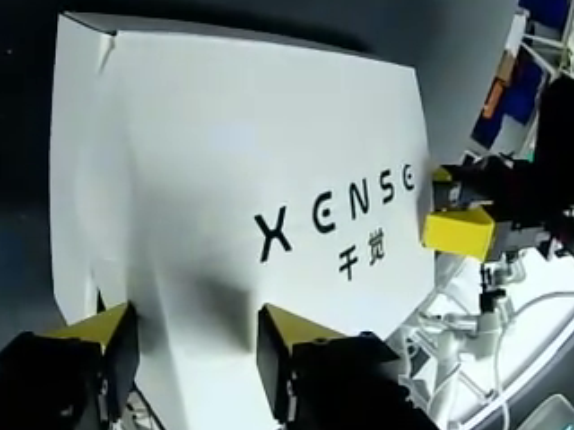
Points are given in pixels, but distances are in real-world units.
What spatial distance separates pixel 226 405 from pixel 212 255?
5.2 centimetres

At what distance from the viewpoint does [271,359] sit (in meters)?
0.093

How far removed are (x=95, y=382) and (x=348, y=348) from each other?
0.056m

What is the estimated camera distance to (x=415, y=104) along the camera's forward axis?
21.1 cm

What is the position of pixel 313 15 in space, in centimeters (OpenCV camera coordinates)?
(1.8, -10.5, 18.2)

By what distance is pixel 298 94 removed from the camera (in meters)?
0.130

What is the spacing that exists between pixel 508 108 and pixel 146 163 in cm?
461.0

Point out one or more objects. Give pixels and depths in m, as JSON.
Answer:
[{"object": "lid", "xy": [216, 162], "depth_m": 0.101}]

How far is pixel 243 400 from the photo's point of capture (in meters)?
0.116

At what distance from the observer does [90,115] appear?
0.093m

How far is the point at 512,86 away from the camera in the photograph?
3.598 m

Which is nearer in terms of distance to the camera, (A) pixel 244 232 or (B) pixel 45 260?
(A) pixel 244 232

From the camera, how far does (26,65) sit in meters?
0.098

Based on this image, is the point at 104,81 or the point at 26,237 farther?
the point at 26,237

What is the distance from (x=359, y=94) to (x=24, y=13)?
138 millimetres

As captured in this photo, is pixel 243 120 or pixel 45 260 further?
pixel 45 260

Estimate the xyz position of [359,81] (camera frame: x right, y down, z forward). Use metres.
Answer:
(0.035, -0.059, 0.162)

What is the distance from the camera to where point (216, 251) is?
0.103 meters
